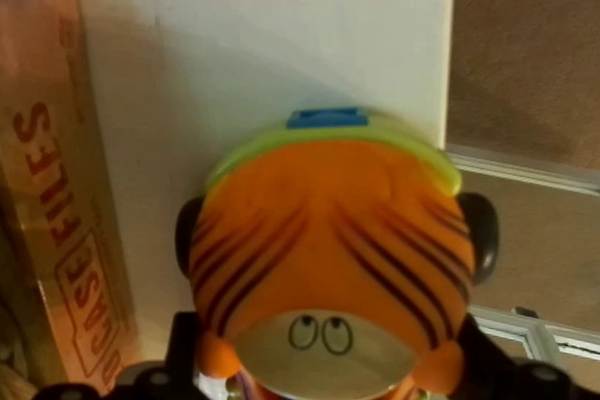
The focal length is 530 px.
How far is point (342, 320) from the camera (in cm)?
13.1
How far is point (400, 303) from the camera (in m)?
0.131
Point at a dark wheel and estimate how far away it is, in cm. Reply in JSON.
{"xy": [479, 211], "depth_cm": 15.5}
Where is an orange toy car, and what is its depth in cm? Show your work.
Pixel: (337, 244)
Opposite edges: (206, 188), (461, 368)
Apparent size = sqrt((461 - 206)**2 + (368 - 188)**2) = 312 px
Real size ~ 8.3 cm
Distance = focal length * real size / apparent size = 530 * 8.3 / 312 = 14.1 cm
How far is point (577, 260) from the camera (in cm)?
105.9
